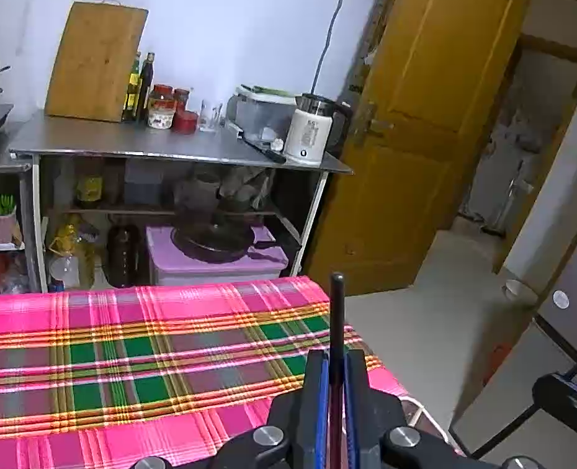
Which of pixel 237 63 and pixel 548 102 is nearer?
pixel 237 63

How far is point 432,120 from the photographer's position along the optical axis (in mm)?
1626

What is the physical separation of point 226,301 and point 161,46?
3.897 ft

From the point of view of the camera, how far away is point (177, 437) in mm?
364

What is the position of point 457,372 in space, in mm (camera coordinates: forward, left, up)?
(1627, -808, -666)

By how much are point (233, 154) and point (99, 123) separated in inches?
21.21

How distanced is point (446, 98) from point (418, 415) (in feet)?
5.364

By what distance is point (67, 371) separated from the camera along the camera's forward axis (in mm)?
395

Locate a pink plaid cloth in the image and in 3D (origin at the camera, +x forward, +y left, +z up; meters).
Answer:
[33, 386], at (0.354, 0.312, -0.170)

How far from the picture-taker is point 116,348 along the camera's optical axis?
0.455 metres

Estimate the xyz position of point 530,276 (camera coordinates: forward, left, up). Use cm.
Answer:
(258.2, -191.7, -31.7)

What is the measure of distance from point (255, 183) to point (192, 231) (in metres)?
0.385

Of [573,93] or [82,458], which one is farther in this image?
[573,93]

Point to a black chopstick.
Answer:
(337, 318)

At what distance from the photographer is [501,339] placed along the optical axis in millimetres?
1967

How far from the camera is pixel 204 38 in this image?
138.3cm

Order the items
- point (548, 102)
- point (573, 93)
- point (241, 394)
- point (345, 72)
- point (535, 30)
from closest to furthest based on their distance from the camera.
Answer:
point (241, 394) → point (345, 72) → point (573, 93) → point (535, 30) → point (548, 102)

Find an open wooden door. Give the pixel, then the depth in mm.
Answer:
(436, 107), 1592 mm

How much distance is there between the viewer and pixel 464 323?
2038 millimetres

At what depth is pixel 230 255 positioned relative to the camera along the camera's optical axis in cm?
139.5
